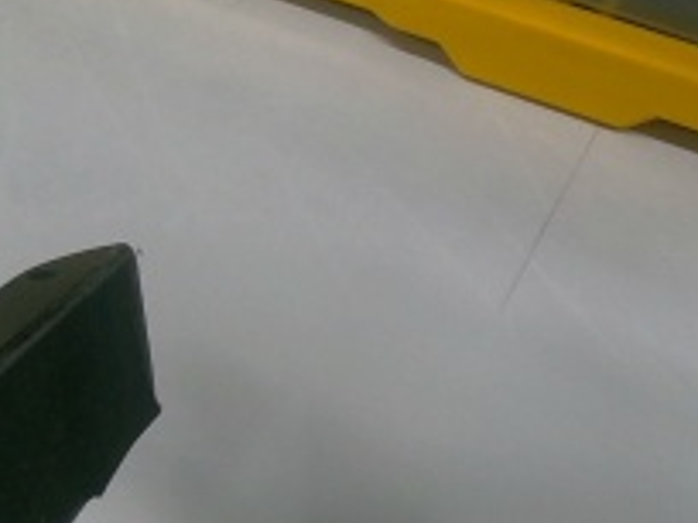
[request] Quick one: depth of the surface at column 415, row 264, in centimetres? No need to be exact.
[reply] 17 cm
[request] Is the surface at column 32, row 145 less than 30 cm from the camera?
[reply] Yes
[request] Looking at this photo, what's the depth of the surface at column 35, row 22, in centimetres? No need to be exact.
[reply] 23 cm
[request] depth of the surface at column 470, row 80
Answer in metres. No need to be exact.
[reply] 0.21 m
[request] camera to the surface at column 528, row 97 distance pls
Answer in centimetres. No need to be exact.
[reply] 21 cm
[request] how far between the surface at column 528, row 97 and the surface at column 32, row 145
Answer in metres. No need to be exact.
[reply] 0.13 m
